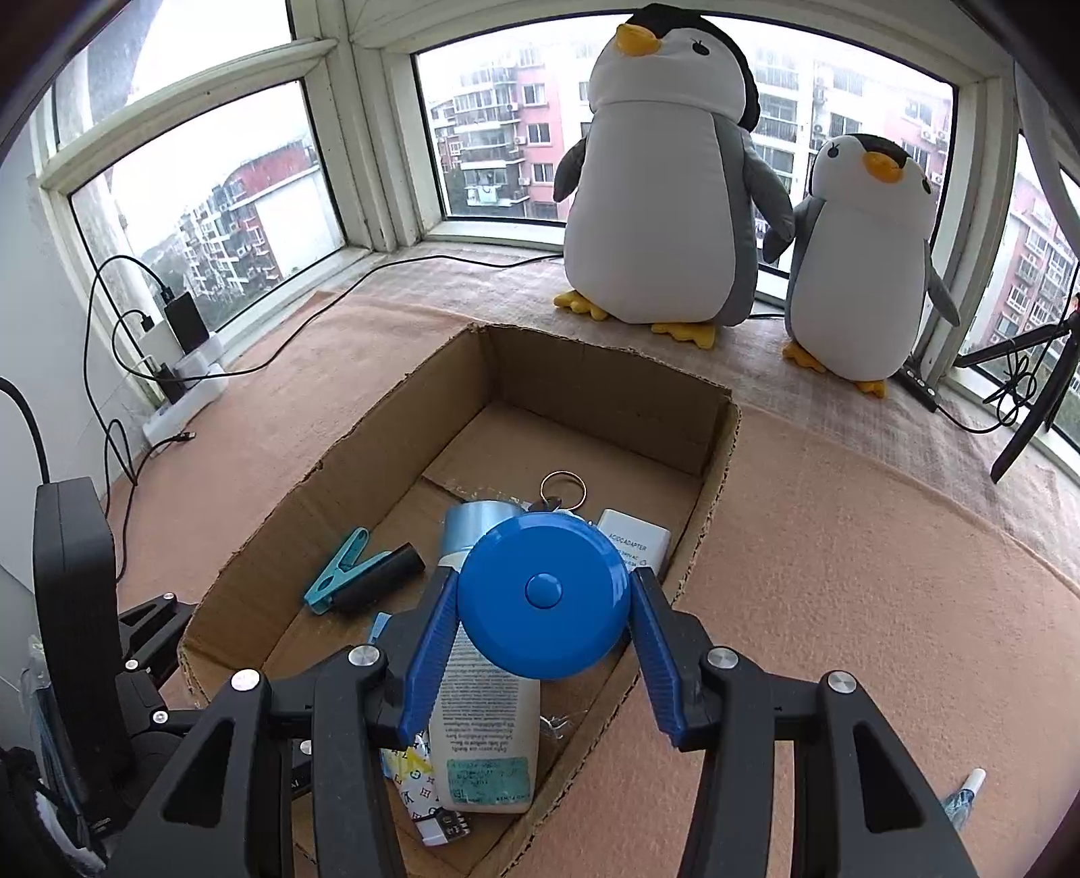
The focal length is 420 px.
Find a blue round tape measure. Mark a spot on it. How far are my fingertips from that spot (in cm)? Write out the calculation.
Where the fingertips would meet: at (545, 583), depth ~ 12.9 cm
Blue round tape measure: at (541, 586), depth ~ 10.8 cm
Ahead = object depth - fingertip depth = 10.8 - 12.9 = -2.1 cm
Right of the fingertips ~ -0.1 cm
Down from the fingertips ~ -0.5 cm
Straight-line distance = sqrt(ahead**2 + right**2 + down**2) = sqrt((-2.1)**2 + (-0.1)**2 + (-0.5)**2) = 2.2 cm
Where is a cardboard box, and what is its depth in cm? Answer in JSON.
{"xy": [504, 406], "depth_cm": 28.3}
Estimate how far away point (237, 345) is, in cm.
41.6
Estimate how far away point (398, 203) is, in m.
0.493
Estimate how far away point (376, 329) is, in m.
0.389
